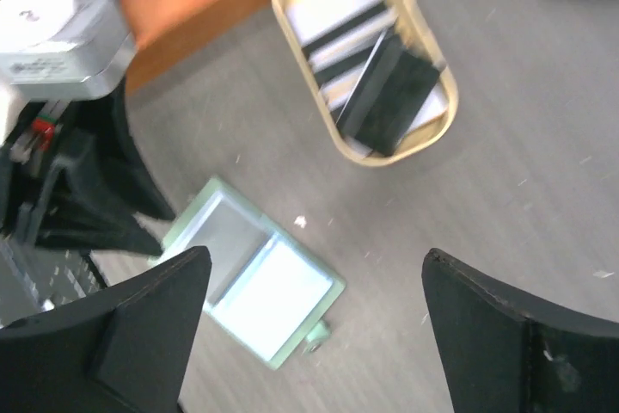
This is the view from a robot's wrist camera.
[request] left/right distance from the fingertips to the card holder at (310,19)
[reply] Best guess: 0.5 cm to the left.
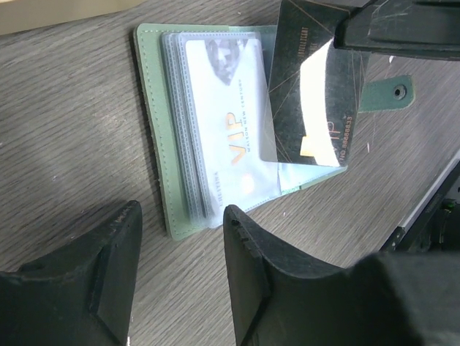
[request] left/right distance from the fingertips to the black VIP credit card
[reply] Best guess: 7.4 cm to the right.
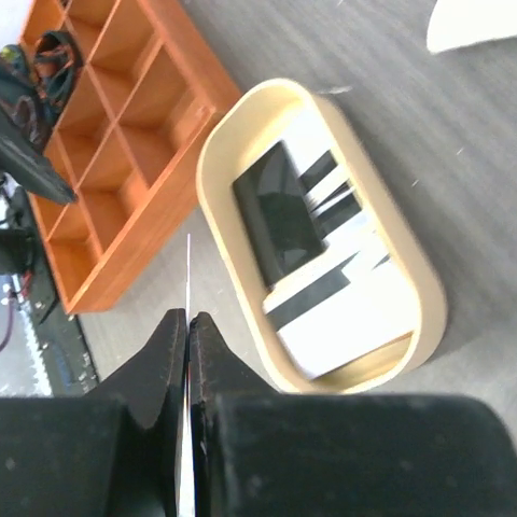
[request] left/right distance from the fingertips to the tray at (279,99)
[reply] Best guess: 5.8 cm to the right.
